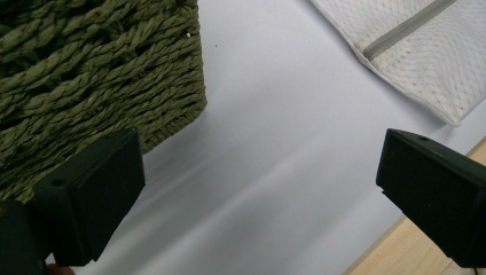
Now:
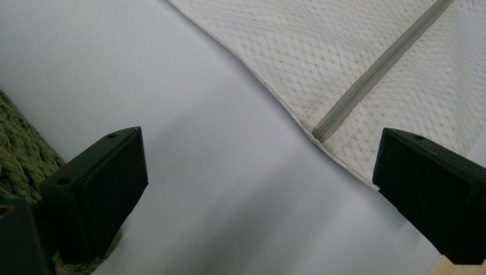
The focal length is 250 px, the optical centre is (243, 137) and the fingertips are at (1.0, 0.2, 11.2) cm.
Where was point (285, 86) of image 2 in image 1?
[343, 17]
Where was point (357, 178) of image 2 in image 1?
[398, 90]
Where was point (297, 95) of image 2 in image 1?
[352, 25]
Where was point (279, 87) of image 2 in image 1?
[337, 17]
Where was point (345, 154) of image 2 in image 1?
[390, 70]
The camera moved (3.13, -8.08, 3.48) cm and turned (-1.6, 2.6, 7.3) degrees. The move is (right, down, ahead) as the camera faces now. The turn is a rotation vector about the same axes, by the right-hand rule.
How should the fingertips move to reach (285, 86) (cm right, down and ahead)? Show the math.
Match in image 1: (343, 17)
Lens distortion: small
Corrected for the turn = (343, 17) rotated by (1.6, -2.6, -7.3) degrees = (315, -1)
Parallax in y = -1 − 86 = -87 px
Pixels from centre = -1 − 137 = -138 px
Depth = (focal length × move down − pixels from centre × move ahead) / parallax = (250 × (-8.08) − (-138) × 3.48) / (-87) = (-2020 − (-480.24)) / (-87) = -1539.76 / (-87) = 17.7 cm
Right of the camera = (x − centre x) × depth / focal length = (285 − 243) × 17.7 / 250 = 3.0 cm
Down from the camera = (y − centre y) × depth / focal length = (86 − 137) × 17.7 / 250 = -3.6 cm
Offset = (right, down, depth) − fingertips = (3.0, -3.6, 17.7) − (1.0, 0.2, 11.2) = (2.0, -3.8, 6.5) cm
If I closed now, would that point be between the fingertips? no
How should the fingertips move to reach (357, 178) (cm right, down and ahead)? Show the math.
Match in image 1: (398, 90)
Lens distortion: small
Corrected for the turn = (398, 90) rotated by (1.6, -2.6, -7.3) degrees = (376, 66)
Parallax in y = 66 − 178 = -112 px
Pixels from centre = 66 − 137 = -71 px
Depth = (focal length × move down − pixels from centre × move ahead) / parallax = (250 × (-8.08) − (-71) × 3.48) / (-112) = (-2020 − (-247.08)) / (-112) = -1772.92 / (-112) = 15.8 cm
Right of the camera = (x − centre x) × depth / focal length = (357 − 243) × 15.8 / 250 = 7.2 cm
Down from the camera = (y − centre y) × depth / focal length = (178 − 137) × 15.8 / 250 = 2.6 cm
Offset = (right, down, depth) − fingertips = (7.2, 2.6, 15.8) − (1.0, 0.2, 11.2) = (6.2, 2.4, 4.6) cm
If I closed now, would that point be between the fingertips? no
